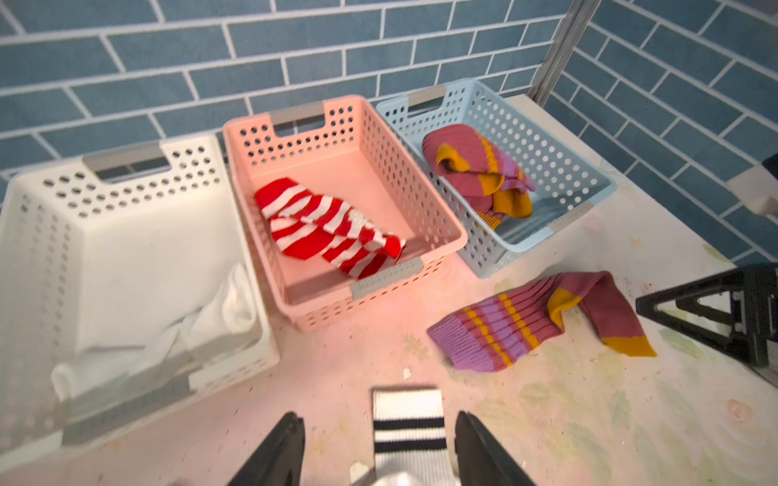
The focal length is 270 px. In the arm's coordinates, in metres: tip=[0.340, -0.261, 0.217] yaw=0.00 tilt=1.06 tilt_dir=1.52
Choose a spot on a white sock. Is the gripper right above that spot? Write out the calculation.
White sock: at (408, 424)
Spot straight below the gripper: (359, 439)
Gap right in the image ≈ 0.048 m
Gap up in the image ≈ 0.013 m
Image right, in the arm's axes = (cos(yaw), sin(yaw)) = (cos(0.00), sin(0.00)) = (1.000, 0.000)
Image up, in the arm's axes = (-sin(yaw), cos(yaw)) = (0.000, 1.000)
Move = gap right × image right + gap up × image up = 0.048 × (1.000, 0.000) + 0.013 × (0.000, 1.000) = (0.048, 0.013) m
Target = tip + move = (0.340, -0.261) + (0.048, 0.013) = (0.388, -0.248) m
Length of the move = √(0.048² + 0.013²) = 0.050 m
Lined up (within 0.02 m)? 0.050 ≥ 0.02, so no
